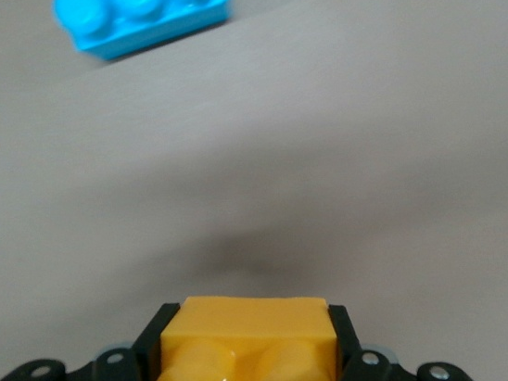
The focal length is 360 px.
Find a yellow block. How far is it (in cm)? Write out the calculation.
Position in the image: (231, 349)
Edges: (161, 349), (335, 349)
Apparent size = 335 − 161 = 174 px
Real size ≈ 6.0 cm
Depth = focal length × real size ÷ apparent size = 360 × 6.0 ÷ 174 = 12.4 cm
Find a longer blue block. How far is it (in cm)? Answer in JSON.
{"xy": [148, 5], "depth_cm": 19.8}
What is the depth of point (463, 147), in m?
0.28
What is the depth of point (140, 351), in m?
0.12
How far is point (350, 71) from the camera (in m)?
0.26
